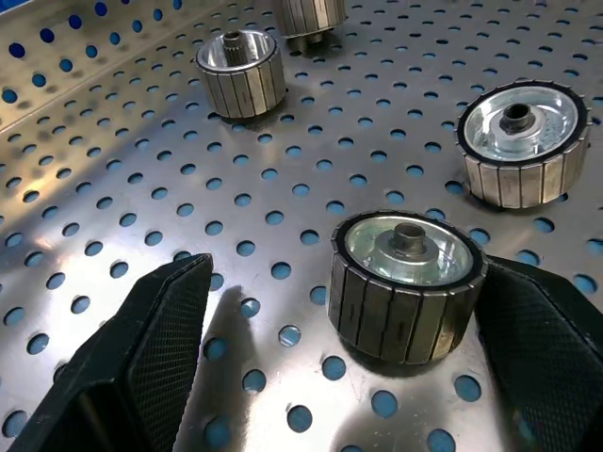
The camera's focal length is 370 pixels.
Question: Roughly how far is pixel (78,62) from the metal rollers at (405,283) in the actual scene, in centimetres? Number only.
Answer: 19.7

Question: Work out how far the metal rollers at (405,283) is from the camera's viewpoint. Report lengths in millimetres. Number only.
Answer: 78

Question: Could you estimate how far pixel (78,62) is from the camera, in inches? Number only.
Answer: 7.4

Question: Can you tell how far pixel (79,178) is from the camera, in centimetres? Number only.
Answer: 15.1

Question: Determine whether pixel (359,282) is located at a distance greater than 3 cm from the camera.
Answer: yes

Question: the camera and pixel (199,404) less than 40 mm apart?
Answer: no

